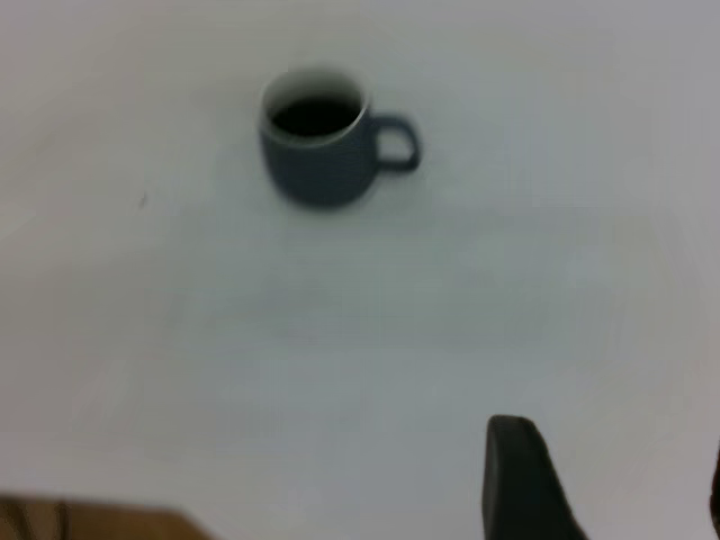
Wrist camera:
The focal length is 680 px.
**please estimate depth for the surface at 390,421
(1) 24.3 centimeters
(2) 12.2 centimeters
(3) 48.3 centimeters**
3

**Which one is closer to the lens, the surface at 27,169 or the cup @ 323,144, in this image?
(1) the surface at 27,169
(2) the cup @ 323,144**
2

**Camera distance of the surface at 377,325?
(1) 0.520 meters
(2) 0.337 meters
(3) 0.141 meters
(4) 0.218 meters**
1

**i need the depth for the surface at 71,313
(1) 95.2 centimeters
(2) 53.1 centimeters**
2

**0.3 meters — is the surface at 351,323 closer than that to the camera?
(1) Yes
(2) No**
2

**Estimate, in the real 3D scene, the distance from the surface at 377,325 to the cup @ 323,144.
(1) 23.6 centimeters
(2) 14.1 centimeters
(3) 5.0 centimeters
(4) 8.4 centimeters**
2

